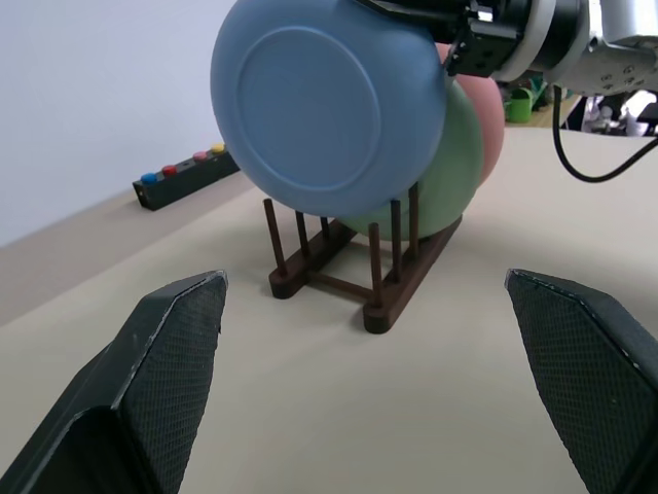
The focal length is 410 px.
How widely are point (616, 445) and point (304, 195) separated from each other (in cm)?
27.7

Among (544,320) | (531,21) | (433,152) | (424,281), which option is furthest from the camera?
(424,281)

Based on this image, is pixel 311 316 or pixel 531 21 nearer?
pixel 531 21

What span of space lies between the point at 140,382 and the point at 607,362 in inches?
2.91

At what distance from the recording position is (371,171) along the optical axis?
28.7 cm

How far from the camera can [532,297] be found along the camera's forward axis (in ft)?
0.297

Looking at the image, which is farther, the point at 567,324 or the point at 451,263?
the point at 451,263

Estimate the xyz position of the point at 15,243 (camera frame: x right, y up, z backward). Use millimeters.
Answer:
(-441, 7, -562)

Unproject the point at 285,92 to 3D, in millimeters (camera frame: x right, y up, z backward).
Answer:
(-30, 107, -276)

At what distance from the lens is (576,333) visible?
2.91 inches

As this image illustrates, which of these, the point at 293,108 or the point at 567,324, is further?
the point at 293,108

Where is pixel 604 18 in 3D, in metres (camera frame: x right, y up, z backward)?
(0.162, 0.137, -0.237)

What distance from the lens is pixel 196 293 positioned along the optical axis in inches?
3.32

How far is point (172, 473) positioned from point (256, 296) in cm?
32.4

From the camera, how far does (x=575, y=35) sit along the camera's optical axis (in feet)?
0.812

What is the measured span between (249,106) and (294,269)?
0.159 meters

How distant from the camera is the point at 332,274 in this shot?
405 mm

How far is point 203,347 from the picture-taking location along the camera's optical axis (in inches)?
3.32

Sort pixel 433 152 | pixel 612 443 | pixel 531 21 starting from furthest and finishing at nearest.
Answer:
pixel 433 152 > pixel 531 21 > pixel 612 443

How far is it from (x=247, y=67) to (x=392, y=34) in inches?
3.93

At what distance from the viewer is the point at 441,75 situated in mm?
267

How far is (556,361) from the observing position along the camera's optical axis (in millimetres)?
80

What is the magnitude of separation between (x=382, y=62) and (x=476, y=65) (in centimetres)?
6.2
